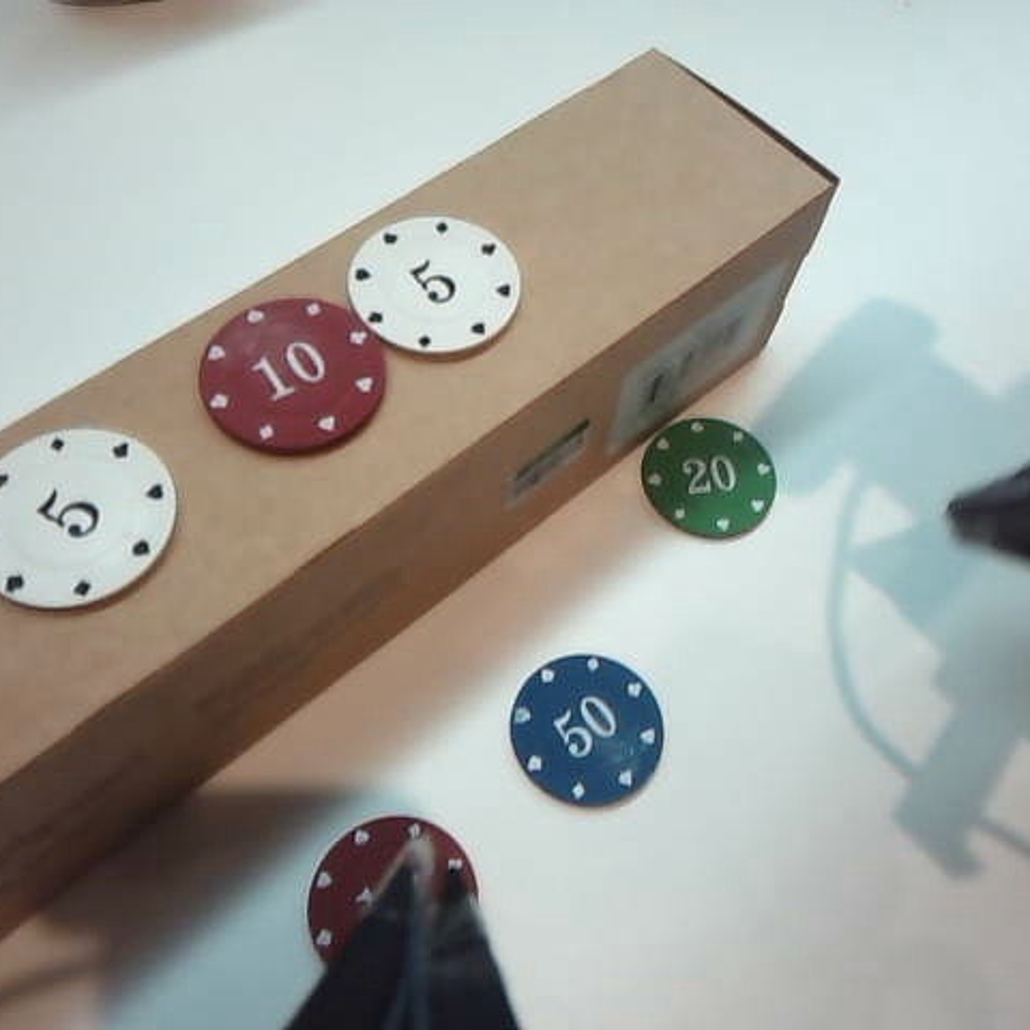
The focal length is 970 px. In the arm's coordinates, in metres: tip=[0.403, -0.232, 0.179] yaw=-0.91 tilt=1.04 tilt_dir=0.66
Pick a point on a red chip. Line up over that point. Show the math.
Red chip: pixel (370, 861)
Where the gripper would land: (466, 1011)
Error right in the picture ≈ -0.024 m
Error up in the picture ≈ 0.030 m
Picture right, in the arm's axes = (cos(yaw), sin(yaw)) = (cos(-0.91), sin(-0.91)) = (0.614, -0.790)
Picture up, in the arm's axes = (-sin(yaw), cos(yaw)) = (0.790, 0.614)
Move = error right × picture right + error up × picture up = -0.024 × (0.614, -0.790) + 0.030 × (0.790, 0.614) = (0.009, 0.037) m
New position = tip + move = (0.403, -0.232) + (0.009, 0.037) = (0.412, -0.195) m
Length of the move = √(0.009² + 0.037²) = 0.038 m
Lined up to begin with (within 0.02 m)? 0.038 ≥ 0.02, so no
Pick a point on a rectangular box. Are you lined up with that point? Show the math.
Rectangular box: pixel (608, 237)
Where the gripper would land: (466, 1011)
Error right in the picture ≈ 0.028 m
Error up in the picture ≈ 0.158 m
Picture right, in the arm's axes = (cos(yaw), sin(yaw)) = (cos(-0.91), sin(-0.91)) = (0.614, -0.790)
Picture up, in the arm's axes = (-sin(yaw), cos(yaw)) = (0.790, 0.614)
Move = error right × picture right + error up × picture up = 0.028 × (0.614, -0.790) + 0.158 × (0.790, 0.614) = (0.142, 0.075) m
New position = tip + move = (0.403, -0.232) + (0.142, 0.075) = (0.545, -0.157) m
Length of the move = √(0.142² + 0.075²) = 0.161 m
Lined up (within 0.02 m)? 0.161 ≥ 0.02, so no
